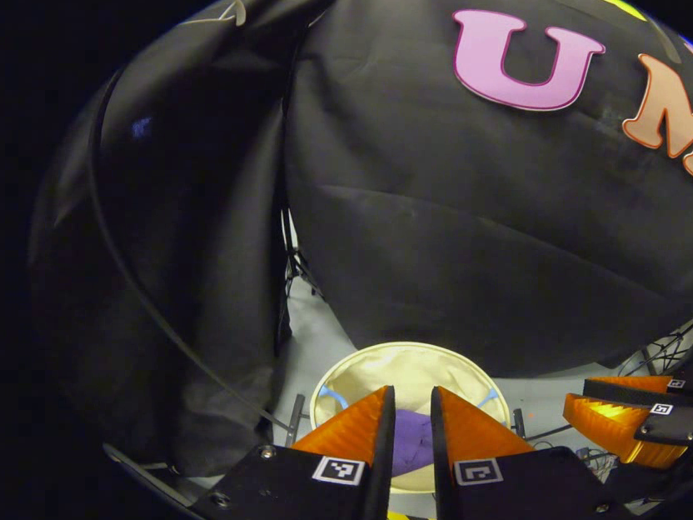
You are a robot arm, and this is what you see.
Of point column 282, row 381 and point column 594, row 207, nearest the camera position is point column 594, row 207.
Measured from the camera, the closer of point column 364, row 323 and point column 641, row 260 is point column 641, row 260.
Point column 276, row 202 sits 65.0 cm from the camera.
